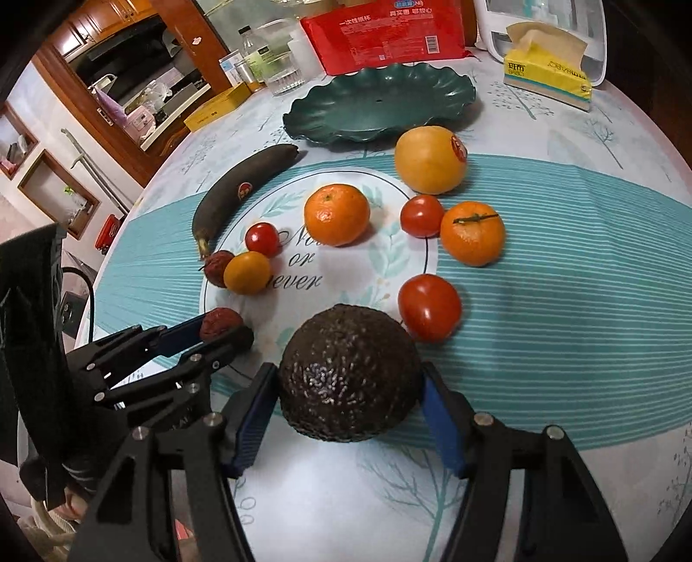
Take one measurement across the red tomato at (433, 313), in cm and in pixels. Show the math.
True span ≈ 3.6 cm
Opposite edges: (414, 276), (446, 339)
Span in pixels = √((446 − 414)² + (339 − 276)²) = 71 px
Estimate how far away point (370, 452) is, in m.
0.125
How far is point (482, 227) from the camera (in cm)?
12.5
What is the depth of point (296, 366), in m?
0.098
